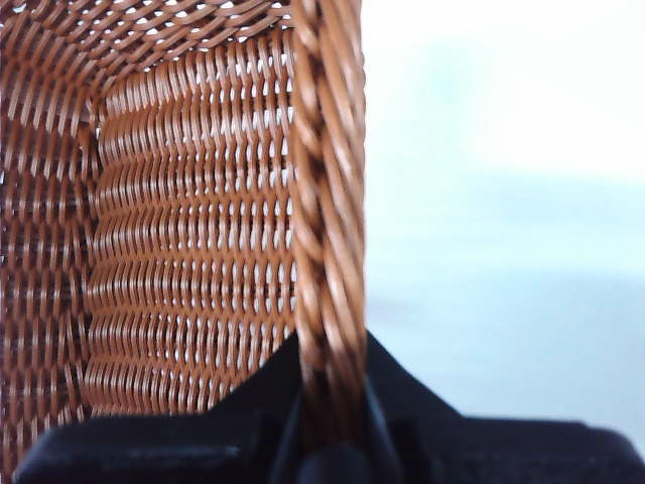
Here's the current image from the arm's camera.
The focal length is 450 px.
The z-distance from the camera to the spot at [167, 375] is 20 cm.
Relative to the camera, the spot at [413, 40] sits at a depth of 28 cm.
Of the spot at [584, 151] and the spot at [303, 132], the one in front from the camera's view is the spot at [303, 132].
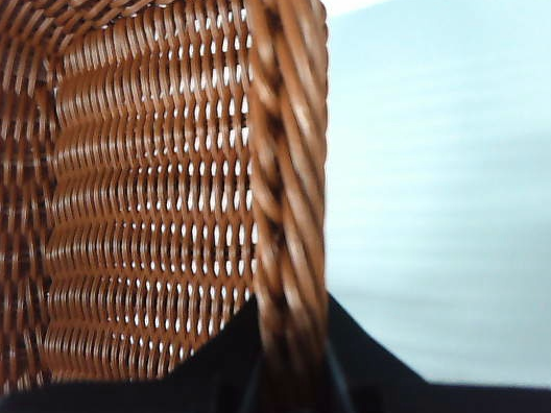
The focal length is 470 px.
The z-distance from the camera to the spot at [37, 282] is 24 cm.
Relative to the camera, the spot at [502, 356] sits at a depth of 23 cm.
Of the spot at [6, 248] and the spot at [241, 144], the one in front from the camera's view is the spot at [241, 144].
